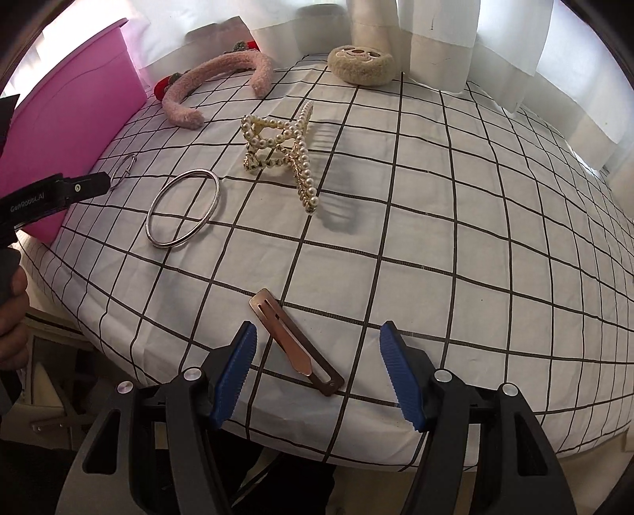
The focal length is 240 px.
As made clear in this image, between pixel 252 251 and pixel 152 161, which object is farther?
pixel 152 161

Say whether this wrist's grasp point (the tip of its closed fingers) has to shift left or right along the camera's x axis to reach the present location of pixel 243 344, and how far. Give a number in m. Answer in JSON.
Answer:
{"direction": "left", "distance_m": 0.033}

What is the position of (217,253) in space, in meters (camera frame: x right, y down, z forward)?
(-0.065, -0.011, 0.145)

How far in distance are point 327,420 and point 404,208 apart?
13.3 cm

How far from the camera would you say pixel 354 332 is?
0.12 m

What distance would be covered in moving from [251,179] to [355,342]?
0.431 ft

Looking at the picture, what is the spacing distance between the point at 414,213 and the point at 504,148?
0.15 meters

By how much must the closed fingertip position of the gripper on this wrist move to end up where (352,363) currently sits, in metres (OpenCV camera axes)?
(0.016, 0.011, -0.012)

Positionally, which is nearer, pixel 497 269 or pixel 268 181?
pixel 497 269

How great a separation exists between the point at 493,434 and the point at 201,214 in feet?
0.66

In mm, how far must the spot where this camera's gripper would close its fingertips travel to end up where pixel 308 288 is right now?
28

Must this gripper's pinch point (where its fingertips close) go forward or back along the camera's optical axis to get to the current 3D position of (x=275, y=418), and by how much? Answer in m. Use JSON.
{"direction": "back", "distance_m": 0.020}

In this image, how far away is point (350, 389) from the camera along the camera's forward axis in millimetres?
113

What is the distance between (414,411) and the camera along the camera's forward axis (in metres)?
0.07

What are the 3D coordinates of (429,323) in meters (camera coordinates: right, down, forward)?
(0.060, 0.029, 0.121)

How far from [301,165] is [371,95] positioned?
146 mm

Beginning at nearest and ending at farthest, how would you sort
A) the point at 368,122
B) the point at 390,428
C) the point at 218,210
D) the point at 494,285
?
the point at 390,428 < the point at 494,285 < the point at 218,210 < the point at 368,122

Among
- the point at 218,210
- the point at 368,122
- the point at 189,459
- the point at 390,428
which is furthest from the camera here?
the point at 368,122

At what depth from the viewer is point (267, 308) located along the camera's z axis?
0.13 meters

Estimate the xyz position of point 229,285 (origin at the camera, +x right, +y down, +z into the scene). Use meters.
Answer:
(-0.053, 0.009, 0.137)

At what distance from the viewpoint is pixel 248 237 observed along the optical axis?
14.7cm

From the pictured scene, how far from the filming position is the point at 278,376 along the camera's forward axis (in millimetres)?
117

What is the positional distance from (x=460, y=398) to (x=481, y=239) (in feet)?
0.38

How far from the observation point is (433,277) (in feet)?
0.43

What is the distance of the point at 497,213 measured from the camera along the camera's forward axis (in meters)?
0.14

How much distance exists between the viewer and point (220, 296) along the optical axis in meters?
0.14

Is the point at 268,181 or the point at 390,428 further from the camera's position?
the point at 268,181
